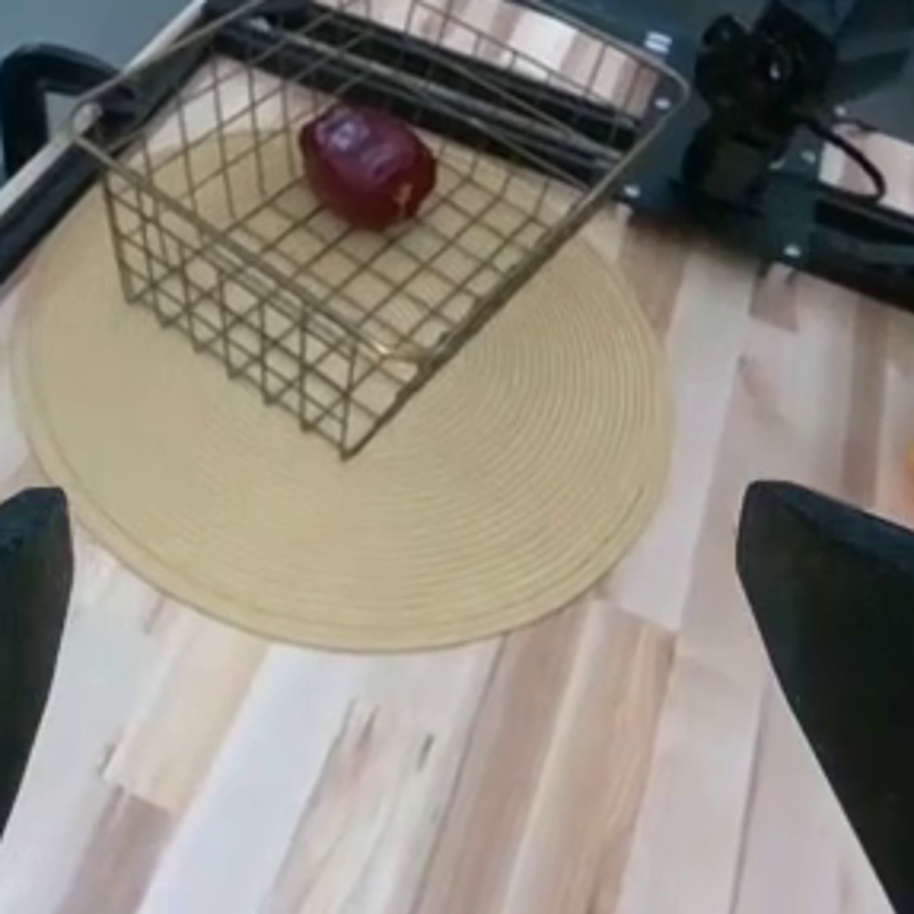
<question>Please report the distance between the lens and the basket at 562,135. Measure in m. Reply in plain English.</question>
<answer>The depth of the basket at 562,135 is 0.719 meters.</answer>
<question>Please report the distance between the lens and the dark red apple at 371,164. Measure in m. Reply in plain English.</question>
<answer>The depth of the dark red apple at 371,164 is 0.611 meters.</answer>
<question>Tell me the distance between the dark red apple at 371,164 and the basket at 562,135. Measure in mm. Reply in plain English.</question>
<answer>Between the dark red apple at 371,164 and the basket at 562,135, the distance is 181 millimeters.</answer>
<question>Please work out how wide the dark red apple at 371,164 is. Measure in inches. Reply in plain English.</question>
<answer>The dark red apple at 371,164 is roughly 3.4 inches across.</answer>
